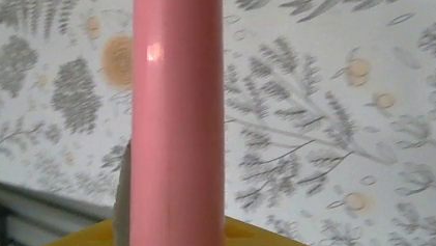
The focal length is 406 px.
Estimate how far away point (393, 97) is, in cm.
19.7
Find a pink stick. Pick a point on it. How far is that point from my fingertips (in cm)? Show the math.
Where the fingertips would meet: at (169, 236), depth: about 9.3 cm
Pink stick: at (177, 40), depth: about 5.4 cm
Forward = object depth - fingertip depth = 5.4 - 9.3 = -3.9 cm
Right of the fingertips: about 0.1 cm
Down from the fingertips: about -4.1 cm
Total distance = sqrt(forward^2 + right^2 + down^2) = sqrt((-3.9)^2 + 0.1^2 + (-4.1)^2) = 5.7 cm
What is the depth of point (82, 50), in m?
0.33
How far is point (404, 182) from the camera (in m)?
0.20
